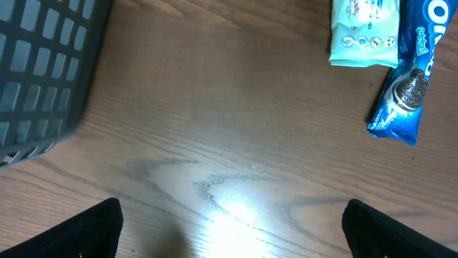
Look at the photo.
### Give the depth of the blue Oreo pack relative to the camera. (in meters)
0.243m

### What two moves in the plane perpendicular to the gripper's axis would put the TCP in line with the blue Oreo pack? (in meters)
right by 0.210m; up by 0.075m

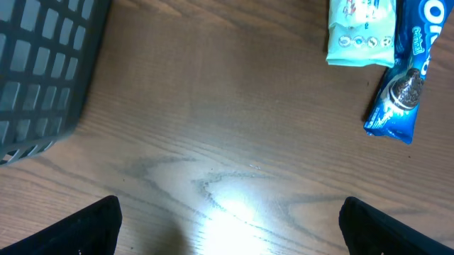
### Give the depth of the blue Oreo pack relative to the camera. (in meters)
0.243m

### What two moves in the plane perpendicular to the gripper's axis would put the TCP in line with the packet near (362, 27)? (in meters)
right by 0.152m; up by 0.061m

